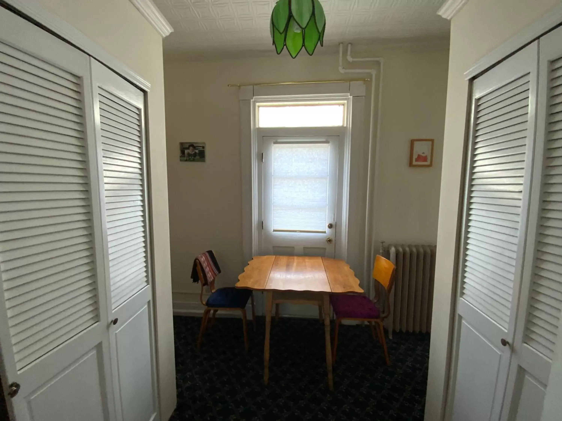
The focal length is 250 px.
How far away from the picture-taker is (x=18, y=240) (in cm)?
76

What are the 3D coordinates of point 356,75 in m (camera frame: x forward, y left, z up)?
(2.41, -0.72, 1.30)

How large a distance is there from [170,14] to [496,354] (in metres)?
2.85

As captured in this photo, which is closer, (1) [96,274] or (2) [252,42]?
(1) [96,274]

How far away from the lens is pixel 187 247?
110 inches

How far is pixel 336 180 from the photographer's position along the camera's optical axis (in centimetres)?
258

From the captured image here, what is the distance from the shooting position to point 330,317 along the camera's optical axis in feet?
8.89

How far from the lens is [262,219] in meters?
2.71

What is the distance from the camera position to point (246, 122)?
2555mm

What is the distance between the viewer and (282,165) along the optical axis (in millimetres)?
2625

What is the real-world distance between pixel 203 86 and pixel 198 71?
0.16 metres

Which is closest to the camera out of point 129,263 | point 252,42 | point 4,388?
point 4,388

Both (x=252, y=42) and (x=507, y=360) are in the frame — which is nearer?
(x=507, y=360)

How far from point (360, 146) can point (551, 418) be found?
215 centimetres

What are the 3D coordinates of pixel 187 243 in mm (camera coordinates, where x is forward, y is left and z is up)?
(2795, 1040, -370)

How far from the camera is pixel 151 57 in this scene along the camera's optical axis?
139 centimetres

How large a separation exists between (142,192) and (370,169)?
1.99 meters

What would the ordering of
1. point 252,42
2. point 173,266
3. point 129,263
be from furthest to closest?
1. point 173,266
2. point 252,42
3. point 129,263

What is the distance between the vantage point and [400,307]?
2.44m

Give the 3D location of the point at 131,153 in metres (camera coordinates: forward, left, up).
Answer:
(1.26, 0.75, 0.29)

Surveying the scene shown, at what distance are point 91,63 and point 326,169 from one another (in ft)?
6.61

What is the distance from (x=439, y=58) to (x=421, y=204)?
4.48 feet

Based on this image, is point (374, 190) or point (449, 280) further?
point (374, 190)
